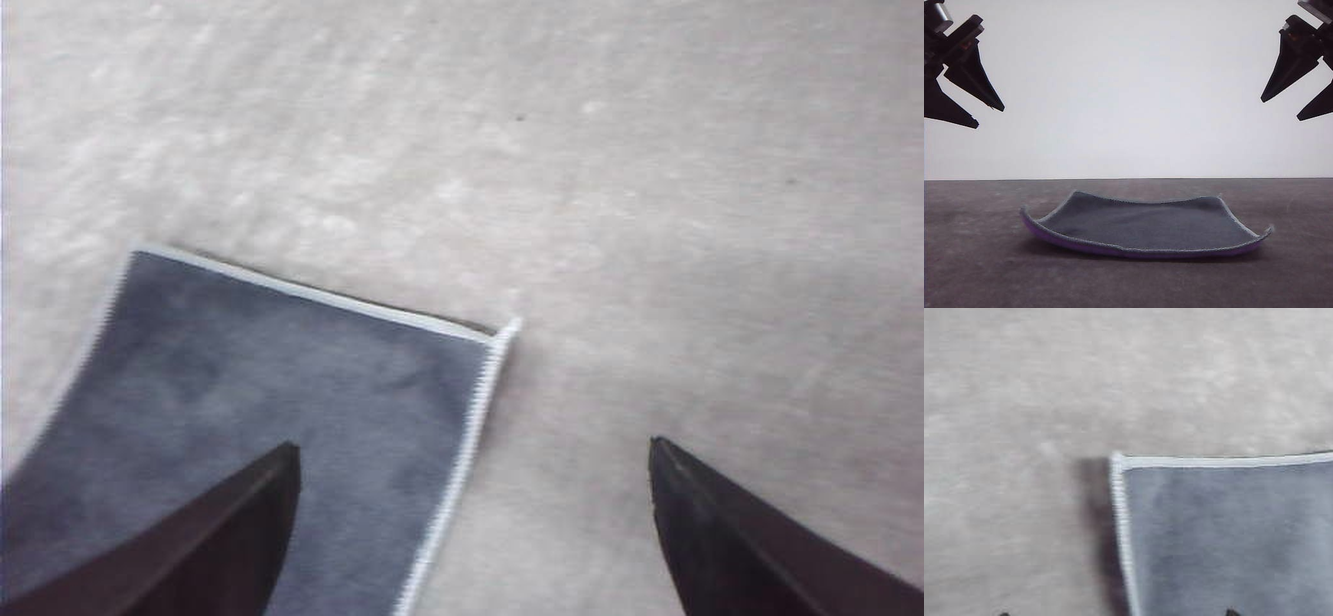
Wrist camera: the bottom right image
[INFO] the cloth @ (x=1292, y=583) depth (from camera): 0.351m
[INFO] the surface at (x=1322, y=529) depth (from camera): 0.385m
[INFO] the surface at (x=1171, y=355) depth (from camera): 0.399m
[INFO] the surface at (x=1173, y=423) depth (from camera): 0.370m
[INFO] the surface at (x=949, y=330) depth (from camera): 0.324m
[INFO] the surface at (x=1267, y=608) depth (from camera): 0.333m
